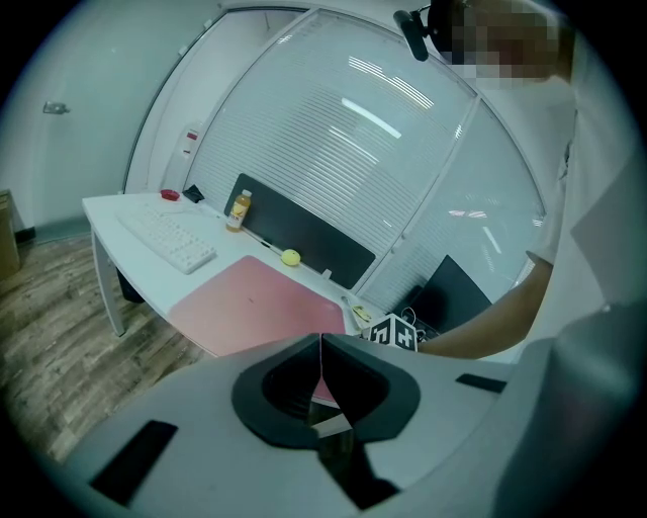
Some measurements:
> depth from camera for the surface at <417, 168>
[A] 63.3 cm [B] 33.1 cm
[A]
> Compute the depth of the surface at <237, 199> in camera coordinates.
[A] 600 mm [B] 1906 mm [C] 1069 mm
[A]
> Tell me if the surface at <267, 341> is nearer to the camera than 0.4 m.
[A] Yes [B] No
[A]
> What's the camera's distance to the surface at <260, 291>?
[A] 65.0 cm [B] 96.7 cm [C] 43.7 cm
[C]
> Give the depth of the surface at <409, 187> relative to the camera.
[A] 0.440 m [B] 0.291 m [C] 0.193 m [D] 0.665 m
[D]
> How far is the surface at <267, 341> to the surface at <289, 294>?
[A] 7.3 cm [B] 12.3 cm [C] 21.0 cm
[C]
